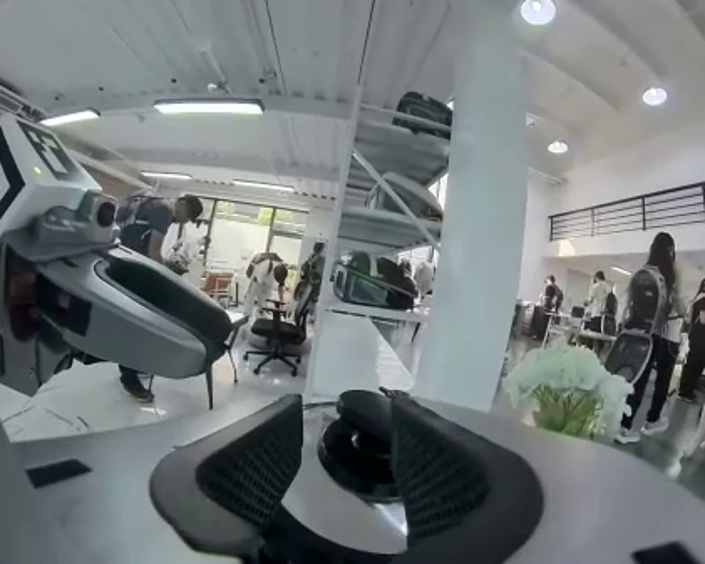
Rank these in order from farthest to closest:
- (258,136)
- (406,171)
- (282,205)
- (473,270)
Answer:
(282,205) > (258,136) > (406,171) > (473,270)

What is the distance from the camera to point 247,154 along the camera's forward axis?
3999mm

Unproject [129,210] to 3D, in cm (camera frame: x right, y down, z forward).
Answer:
(-157.8, -50.6, 140.4)

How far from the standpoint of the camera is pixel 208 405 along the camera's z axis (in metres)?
1.721

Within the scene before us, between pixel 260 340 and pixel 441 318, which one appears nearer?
pixel 441 318

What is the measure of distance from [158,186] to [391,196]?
19.688ft

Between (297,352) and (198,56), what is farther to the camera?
(297,352)

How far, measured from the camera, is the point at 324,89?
217.2cm

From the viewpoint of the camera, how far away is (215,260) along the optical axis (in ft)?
15.743

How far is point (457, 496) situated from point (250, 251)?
206.53 inches

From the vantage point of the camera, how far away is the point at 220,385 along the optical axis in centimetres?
206.4

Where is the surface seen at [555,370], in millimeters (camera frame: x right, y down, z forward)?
(253, 111, 264)

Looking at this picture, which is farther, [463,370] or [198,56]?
[198,56]

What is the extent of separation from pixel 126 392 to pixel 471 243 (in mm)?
2493

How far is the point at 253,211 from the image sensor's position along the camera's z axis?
4.753 metres

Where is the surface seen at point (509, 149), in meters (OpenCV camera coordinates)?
(0.613, -0.506, 0.833)

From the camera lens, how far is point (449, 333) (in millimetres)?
855

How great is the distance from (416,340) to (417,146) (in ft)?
10.918

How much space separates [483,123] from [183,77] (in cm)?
301.9

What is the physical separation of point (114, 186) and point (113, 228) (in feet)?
22.332

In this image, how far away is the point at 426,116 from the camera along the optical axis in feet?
3.477

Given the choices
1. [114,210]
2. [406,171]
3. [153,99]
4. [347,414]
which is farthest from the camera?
[153,99]

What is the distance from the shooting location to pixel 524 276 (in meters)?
5.538
